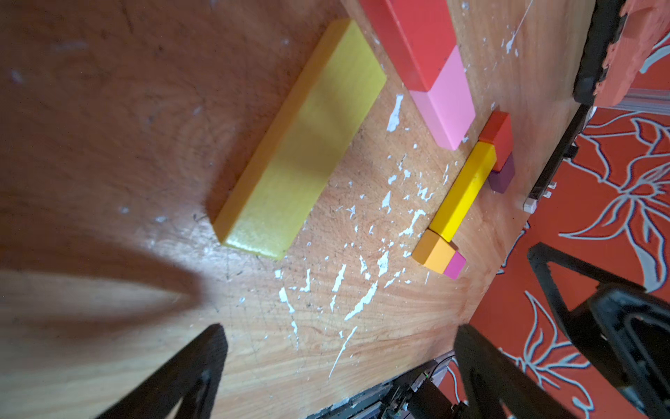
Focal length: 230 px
- which farther the spot at pixel 120,222 or the spot at pixel 252,319: spot at pixel 252,319
- 3D distance between the spot at pixel 120,222 and the spot at pixel 100,270 (inches): 0.6
- additional distance the spot at pixel 534,116 beyond the spot at pixel 235,389 (inches): 6.6
- the spot at pixel 118,392 z distance from camera (inches): 3.6
- the spot at pixel 100,270 depth from viewpoint (inches): 2.9
- 3D distance between the spot at pixel 534,116 and the spot at pixel 322,220 (inches): 13.1
- estimated depth of the spot at pixel 322,220 (inches): 5.0
